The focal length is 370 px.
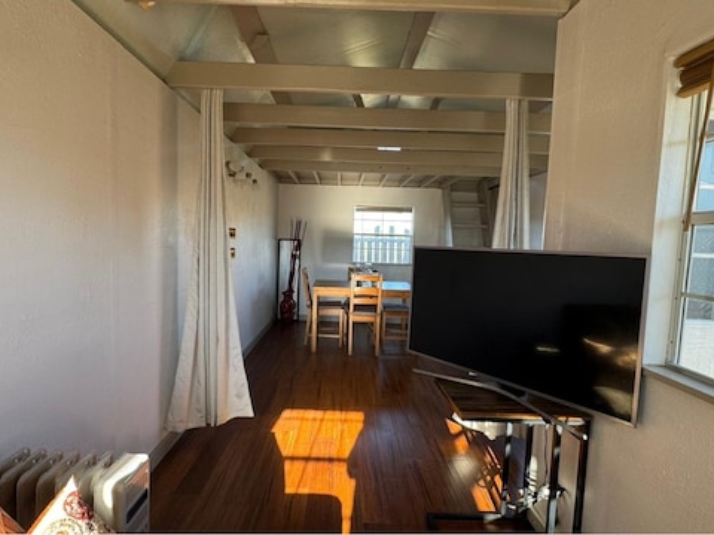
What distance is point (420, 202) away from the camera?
6.94m

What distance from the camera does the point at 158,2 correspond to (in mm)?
1692

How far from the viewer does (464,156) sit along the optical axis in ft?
14.6

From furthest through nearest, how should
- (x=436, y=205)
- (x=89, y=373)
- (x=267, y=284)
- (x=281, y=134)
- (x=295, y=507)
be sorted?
(x=436, y=205) > (x=267, y=284) > (x=281, y=134) > (x=295, y=507) > (x=89, y=373)

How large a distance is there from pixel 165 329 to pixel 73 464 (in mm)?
1224

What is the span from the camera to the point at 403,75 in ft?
7.35

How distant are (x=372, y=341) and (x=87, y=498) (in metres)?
4.41

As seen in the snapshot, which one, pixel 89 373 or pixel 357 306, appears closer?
pixel 89 373

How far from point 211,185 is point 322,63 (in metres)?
1.35

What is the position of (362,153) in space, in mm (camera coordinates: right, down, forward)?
(49, -1331, 4355)

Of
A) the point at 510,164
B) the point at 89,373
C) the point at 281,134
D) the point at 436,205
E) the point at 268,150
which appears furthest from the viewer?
the point at 436,205

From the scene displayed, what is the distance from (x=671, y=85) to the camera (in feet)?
4.02

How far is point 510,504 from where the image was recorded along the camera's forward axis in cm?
192

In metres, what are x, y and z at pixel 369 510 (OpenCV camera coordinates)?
(0.06, 1.25, 1.92)

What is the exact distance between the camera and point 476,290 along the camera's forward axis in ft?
5.52

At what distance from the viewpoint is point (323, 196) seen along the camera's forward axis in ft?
22.4

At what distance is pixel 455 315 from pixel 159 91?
2092mm

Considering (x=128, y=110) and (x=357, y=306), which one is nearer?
(x=128, y=110)

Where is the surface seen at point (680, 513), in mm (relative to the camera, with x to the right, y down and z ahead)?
(946, 723, 1137)

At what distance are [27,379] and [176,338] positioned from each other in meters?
1.23

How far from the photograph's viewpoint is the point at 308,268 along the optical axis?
6848 mm

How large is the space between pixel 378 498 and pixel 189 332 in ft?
4.94

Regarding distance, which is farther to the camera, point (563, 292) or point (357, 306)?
point (357, 306)
